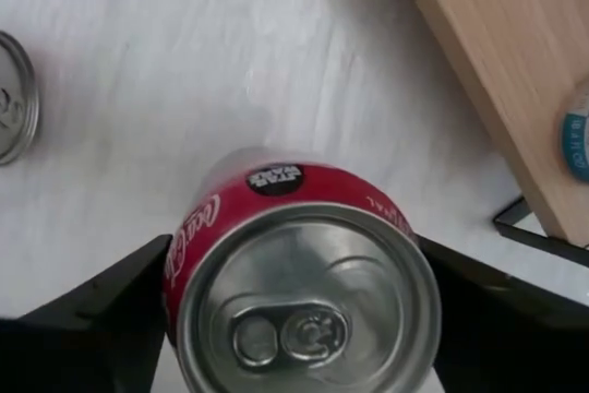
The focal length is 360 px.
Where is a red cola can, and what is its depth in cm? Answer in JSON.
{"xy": [301, 295], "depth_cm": 7.2}
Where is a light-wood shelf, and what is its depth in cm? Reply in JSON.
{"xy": [514, 98], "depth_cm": 14.8}
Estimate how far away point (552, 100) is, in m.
0.149
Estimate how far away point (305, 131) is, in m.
0.187
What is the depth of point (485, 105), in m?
0.154
